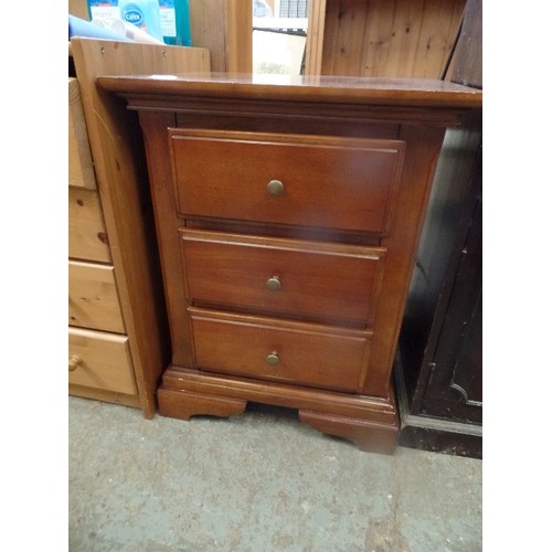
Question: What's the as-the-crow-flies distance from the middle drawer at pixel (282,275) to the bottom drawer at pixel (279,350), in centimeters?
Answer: 15.9 centimeters.

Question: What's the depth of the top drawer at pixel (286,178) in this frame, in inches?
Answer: 27.3 inches.

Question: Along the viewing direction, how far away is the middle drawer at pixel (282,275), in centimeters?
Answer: 77.1 centimeters.

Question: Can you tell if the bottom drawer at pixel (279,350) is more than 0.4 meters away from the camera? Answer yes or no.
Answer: Yes.

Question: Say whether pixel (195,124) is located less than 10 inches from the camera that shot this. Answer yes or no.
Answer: No.

